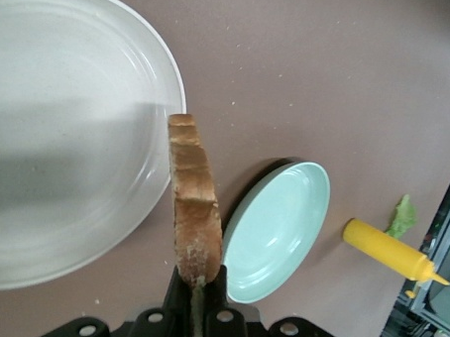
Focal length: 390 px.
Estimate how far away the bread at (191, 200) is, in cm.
14.3
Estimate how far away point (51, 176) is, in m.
0.267
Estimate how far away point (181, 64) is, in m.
0.322
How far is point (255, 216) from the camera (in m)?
0.474
